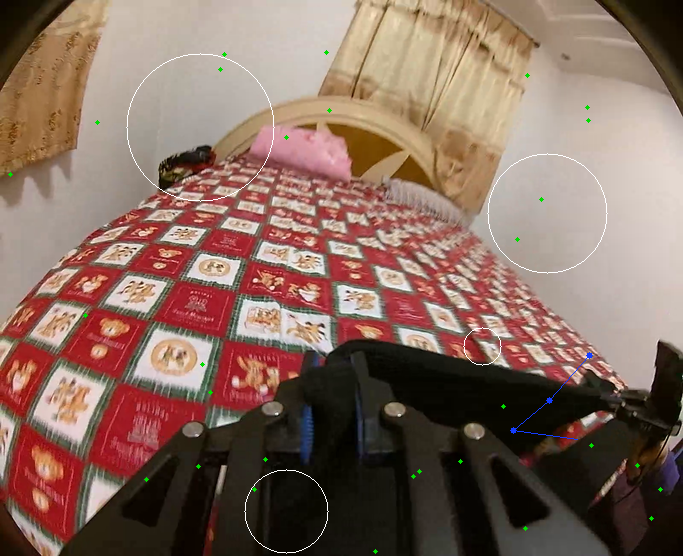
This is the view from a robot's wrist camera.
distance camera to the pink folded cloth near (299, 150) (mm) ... 1202
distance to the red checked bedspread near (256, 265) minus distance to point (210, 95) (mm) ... -792
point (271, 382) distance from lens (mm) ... 263
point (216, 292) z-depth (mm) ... 349
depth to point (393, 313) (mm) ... 440
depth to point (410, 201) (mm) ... 1475
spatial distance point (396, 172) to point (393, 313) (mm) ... 1531
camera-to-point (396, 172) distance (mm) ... 1654
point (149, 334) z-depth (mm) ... 244
